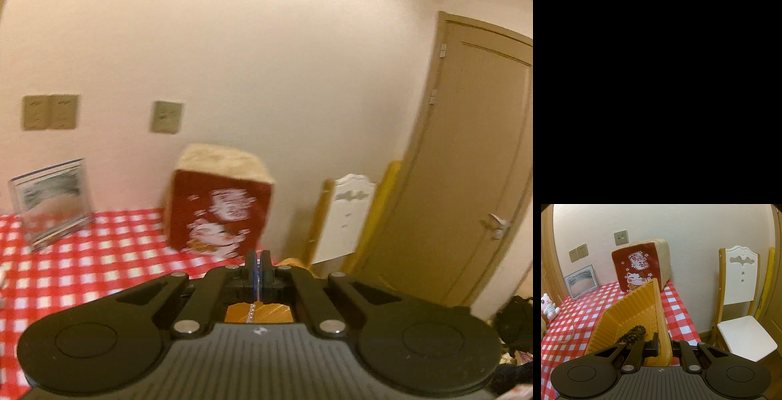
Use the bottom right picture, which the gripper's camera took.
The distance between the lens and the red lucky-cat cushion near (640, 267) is 0.450 m.
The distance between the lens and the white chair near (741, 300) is 0.667 m.
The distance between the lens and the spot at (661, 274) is 0.447 m.
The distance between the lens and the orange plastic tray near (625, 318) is 0.317 m.
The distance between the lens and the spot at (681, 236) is 0.607 m.
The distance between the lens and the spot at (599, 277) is 0.681 m.
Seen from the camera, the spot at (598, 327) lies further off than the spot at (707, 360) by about 0.168 m.
